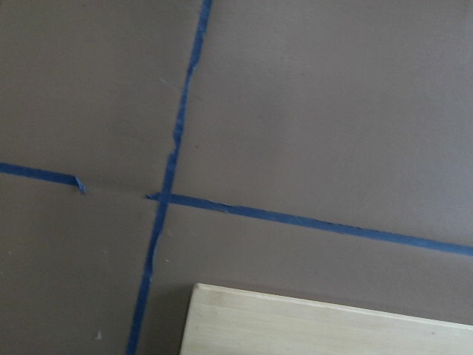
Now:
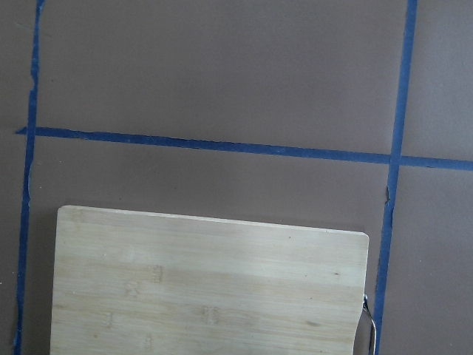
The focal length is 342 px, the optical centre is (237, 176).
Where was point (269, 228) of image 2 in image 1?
[414, 324]
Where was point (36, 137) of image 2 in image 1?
[170, 204]
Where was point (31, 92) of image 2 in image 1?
[170, 155]
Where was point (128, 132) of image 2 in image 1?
[273, 209]
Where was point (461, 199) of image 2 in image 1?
out of view
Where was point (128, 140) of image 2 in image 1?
[272, 218]
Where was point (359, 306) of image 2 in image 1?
out of view
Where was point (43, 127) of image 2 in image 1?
[179, 195]
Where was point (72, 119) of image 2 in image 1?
[214, 189]
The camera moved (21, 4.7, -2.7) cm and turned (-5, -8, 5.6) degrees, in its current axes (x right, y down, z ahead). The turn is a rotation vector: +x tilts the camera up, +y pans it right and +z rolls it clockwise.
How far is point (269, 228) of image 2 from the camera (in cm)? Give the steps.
Match in image 1: (414, 324)
Lens distortion: small
Corrected for the turn = (414, 324) rotated by (5, 8, -5.6) degrees = (486, 280)
Shift in x = 486 − 269 = 217 px
Pixels from centre = 486 − 237 = 249 px
Depth = (focal length × move right − pixels from centre × move ahead) / shift = (342 × 21 − 249 × (-2.7)) / 217 = (7182 − (-672.3)) / 217 = 7854.3 / 217 = 36.2 cm
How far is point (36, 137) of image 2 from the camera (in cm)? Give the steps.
Match in image 1: (170, 204)
Lens distortion: small
Corrected for the turn = (170, 204) rotated by (5, 8, -5.6) degrees = (220, 178)
Shift in x = 220 − 36 = 184 px
Pixels from centre = 220 − 237 = -17 px
Depth = (focal length × move right − pixels from centre × move ahead) / shift = (342 × 21 − (-17) × (-2.7)) / 184 = (7182 − 45.9) / 184 = 7136.1 / 184 = 38.8 cm
